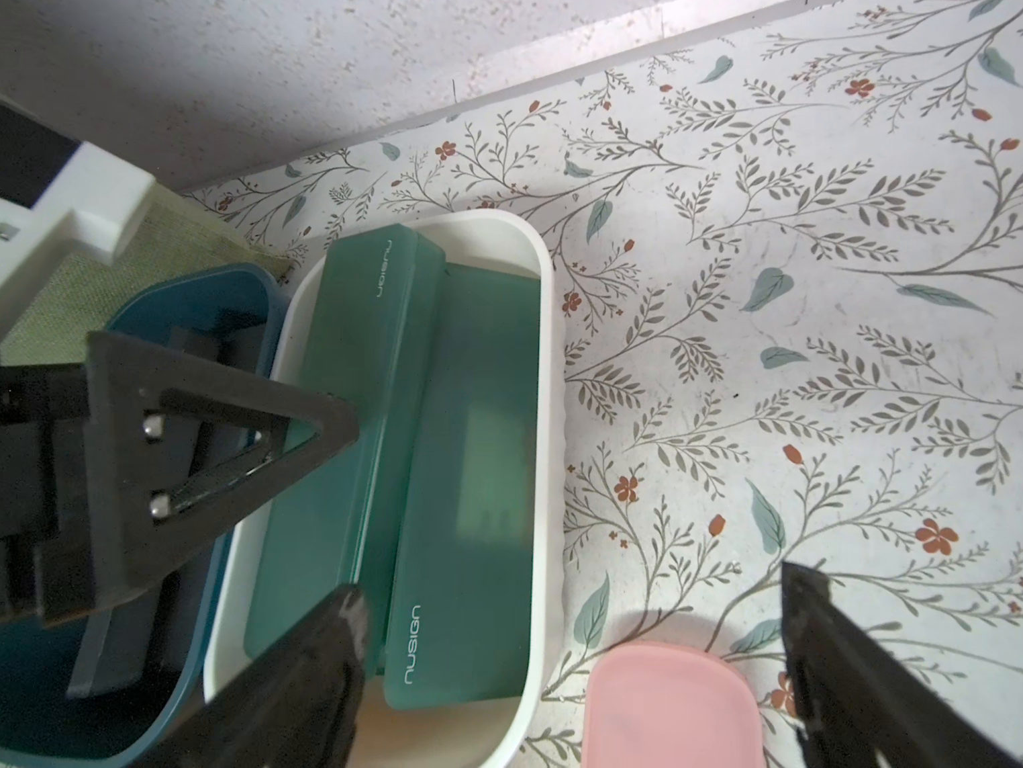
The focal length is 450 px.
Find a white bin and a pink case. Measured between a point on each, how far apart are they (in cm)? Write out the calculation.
White bin: pixel (465, 736), depth ≈ 18.9 cm
Pink case: pixel (670, 713), depth ≈ 19.8 cm
Difference across the image ≈ 8.8 cm
Depth difference = 19.8 - 18.9 = 0.9 cm
Total distance = √(difference across the image² + depth difference²) = √(8.8² + 0.9²) = 8.8 cm
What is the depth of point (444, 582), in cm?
20.4
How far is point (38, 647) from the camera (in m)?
0.258
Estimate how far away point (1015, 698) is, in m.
0.177
